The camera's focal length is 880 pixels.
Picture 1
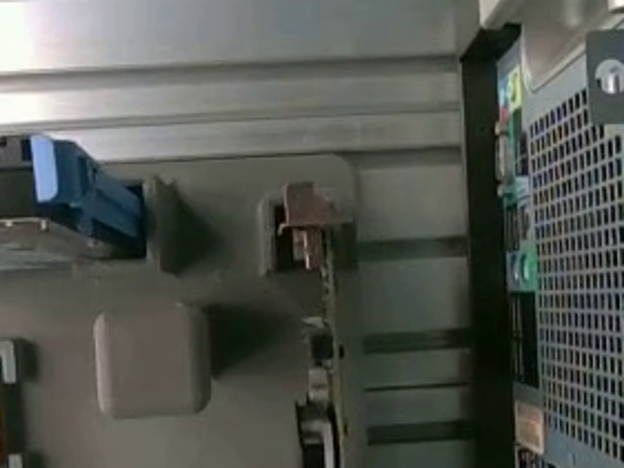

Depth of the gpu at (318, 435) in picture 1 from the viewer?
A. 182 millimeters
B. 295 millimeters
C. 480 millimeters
B. 295 millimeters
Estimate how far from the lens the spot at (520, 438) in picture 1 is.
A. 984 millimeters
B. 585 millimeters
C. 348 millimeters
C. 348 millimeters
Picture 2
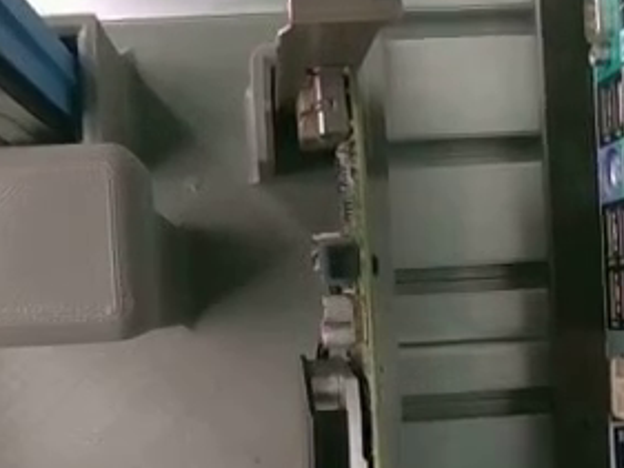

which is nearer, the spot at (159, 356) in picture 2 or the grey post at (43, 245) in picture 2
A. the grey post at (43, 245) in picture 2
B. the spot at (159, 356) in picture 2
A. the grey post at (43, 245) in picture 2
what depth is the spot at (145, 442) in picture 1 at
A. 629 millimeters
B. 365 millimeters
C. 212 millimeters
B. 365 millimeters
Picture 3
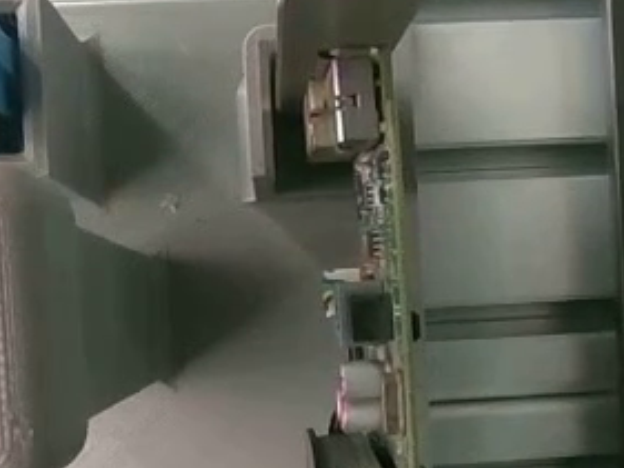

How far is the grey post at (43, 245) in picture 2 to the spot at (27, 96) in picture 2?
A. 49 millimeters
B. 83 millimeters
B. 83 millimeters
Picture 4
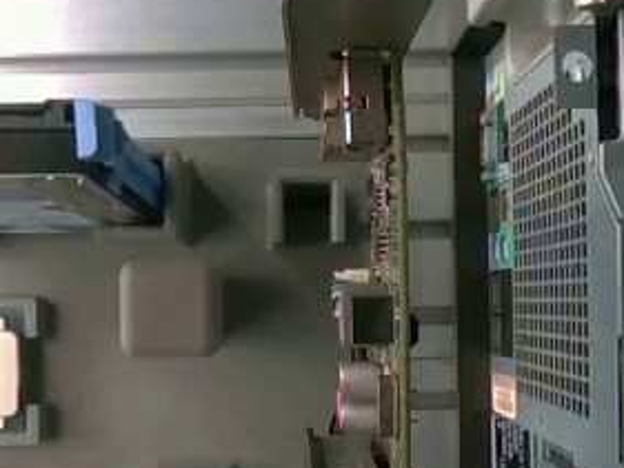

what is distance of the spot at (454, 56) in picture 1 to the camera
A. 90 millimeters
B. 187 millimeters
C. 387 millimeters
C. 387 millimeters
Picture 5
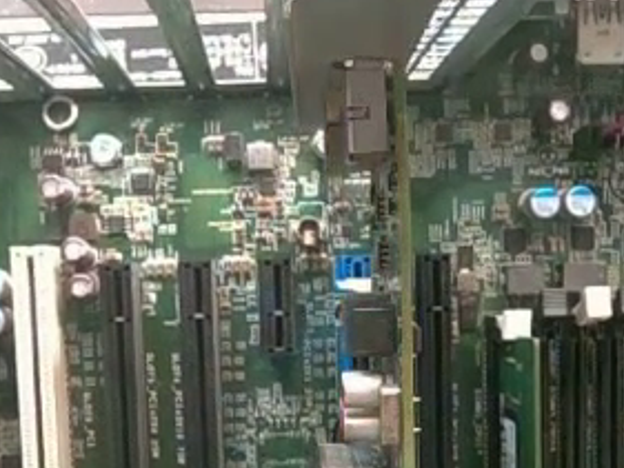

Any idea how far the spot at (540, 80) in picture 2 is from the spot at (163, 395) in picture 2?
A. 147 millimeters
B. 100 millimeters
A. 147 millimeters
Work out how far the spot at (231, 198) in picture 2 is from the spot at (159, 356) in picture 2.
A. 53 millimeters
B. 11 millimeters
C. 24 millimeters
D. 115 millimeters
A. 53 millimeters
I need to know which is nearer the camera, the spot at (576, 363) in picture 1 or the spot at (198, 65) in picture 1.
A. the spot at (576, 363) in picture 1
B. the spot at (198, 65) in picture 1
A. the spot at (576, 363) in picture 1
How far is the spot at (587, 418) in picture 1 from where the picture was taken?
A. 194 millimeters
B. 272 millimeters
B. 272 millimeters
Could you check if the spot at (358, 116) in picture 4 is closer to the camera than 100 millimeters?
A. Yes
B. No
B. No
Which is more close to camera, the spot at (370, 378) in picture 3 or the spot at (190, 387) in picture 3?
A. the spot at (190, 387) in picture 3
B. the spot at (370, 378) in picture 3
B. the spot at (370, 378) in picture 3
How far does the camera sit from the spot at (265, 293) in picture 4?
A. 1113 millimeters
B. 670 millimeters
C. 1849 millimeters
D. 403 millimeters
D. 403 millimeters
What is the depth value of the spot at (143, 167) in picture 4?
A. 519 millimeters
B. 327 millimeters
B. 327 millimeters
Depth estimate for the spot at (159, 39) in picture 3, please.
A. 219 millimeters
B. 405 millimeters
A. 219 millimeters
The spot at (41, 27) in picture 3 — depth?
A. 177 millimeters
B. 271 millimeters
A. 177 millimeters
